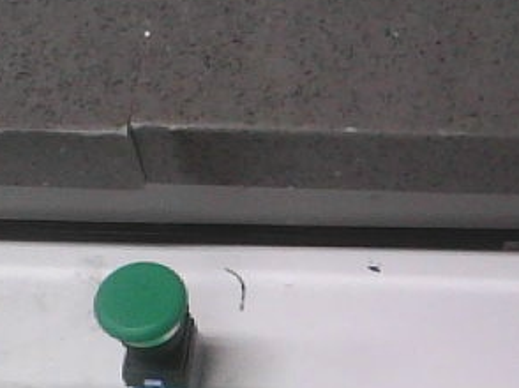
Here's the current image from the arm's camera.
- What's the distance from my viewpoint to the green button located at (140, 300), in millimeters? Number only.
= 352
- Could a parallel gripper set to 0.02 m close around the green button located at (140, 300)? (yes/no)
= no
